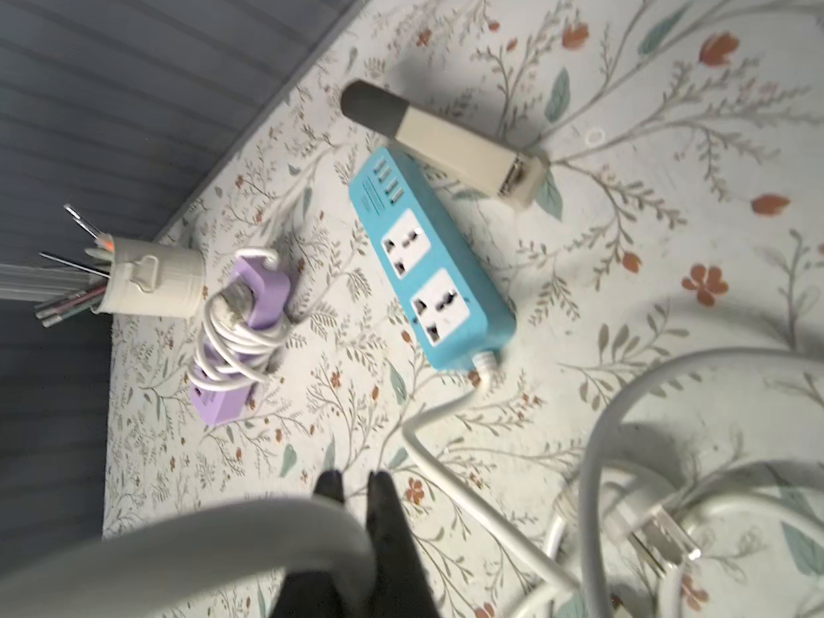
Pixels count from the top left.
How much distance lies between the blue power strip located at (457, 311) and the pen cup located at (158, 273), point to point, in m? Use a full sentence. The vector from the blue power strip located at (457, 311) to the pen cup located at (158, 273) has a length of 0.419 m.
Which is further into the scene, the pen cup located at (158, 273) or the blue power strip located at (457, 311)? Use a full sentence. Comparing the pen cup located at (158, 273) with the blue power strip located at (457, 311), the object at greater depth is the pen cup.
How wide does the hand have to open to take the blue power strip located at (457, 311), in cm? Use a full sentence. The width of the blue power strip located at (457, 311) is 5.5 cm.
